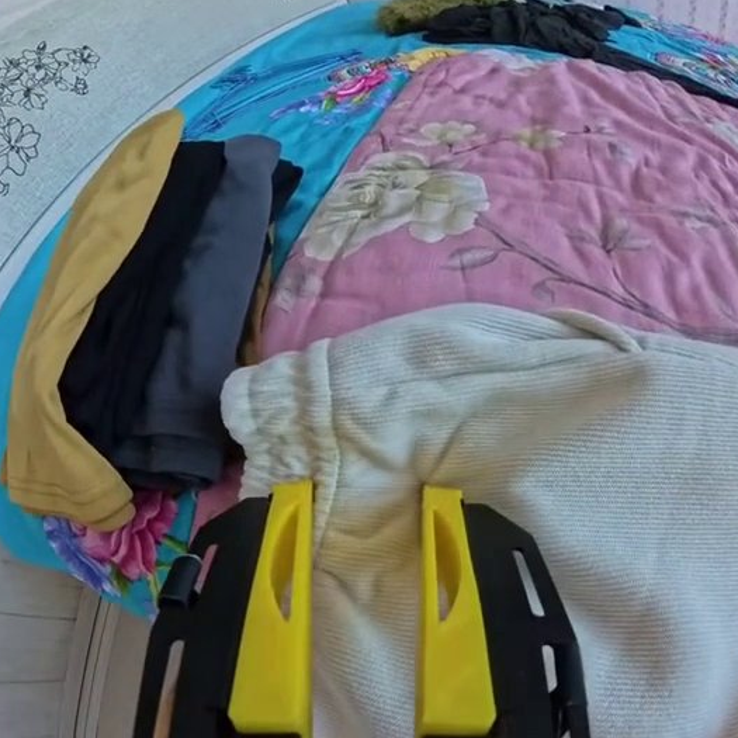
How far is pixel (499,260) from me, looking through this camera?
A) 21.6 in B) 12.8 in C) 7.6 in
B) 12.8 in
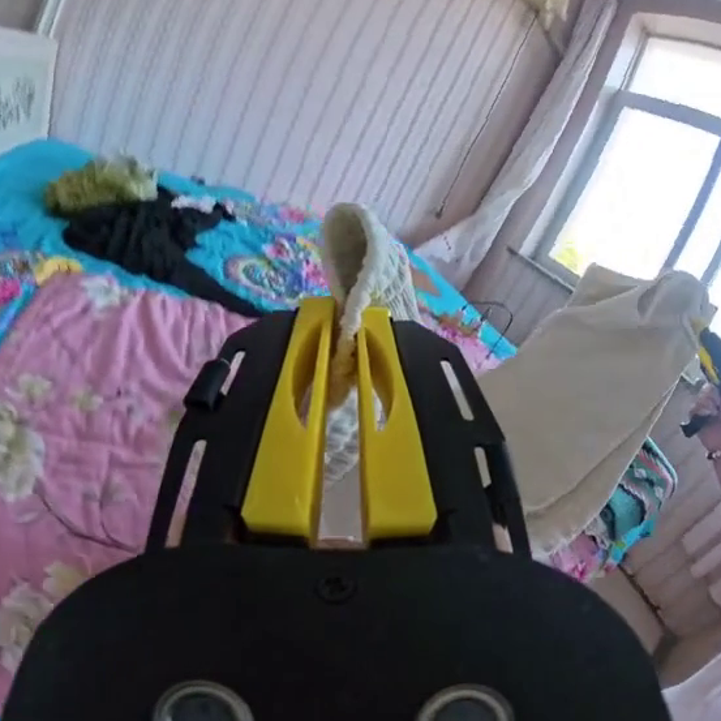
How far is pixel (438,184) from me, looking through this camera?
A) 107.1 in B) 65.2 in C) 176.1 in D) 289.5 in
A) 107.1 in
